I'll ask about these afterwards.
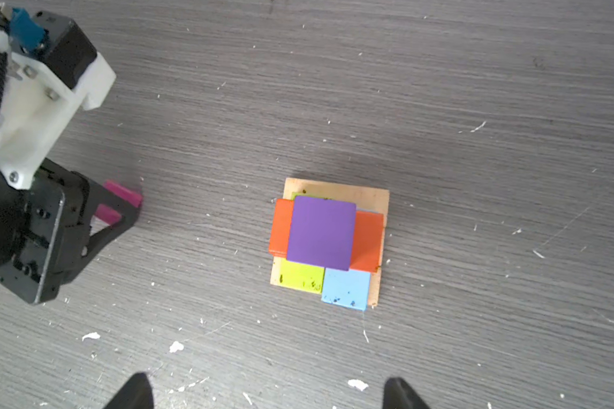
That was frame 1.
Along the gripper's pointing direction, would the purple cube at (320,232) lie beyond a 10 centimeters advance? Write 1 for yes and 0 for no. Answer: 0
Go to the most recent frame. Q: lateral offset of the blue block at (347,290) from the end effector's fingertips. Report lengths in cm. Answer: 5.1 centimeters to the right.
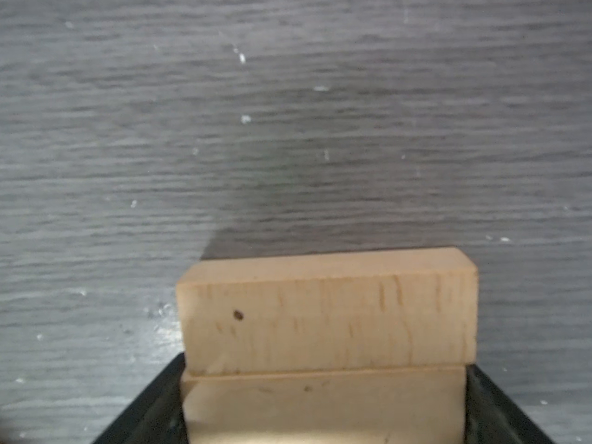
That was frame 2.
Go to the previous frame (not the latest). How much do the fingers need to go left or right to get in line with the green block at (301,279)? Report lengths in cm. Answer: 2.2 centimeters to the right.
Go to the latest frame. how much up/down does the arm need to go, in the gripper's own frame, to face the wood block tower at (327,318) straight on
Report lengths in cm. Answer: 2.7 centimeters up.
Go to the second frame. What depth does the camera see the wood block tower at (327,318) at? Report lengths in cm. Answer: 7.7 centimeters.
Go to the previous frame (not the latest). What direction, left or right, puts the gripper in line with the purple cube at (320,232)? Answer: Right.
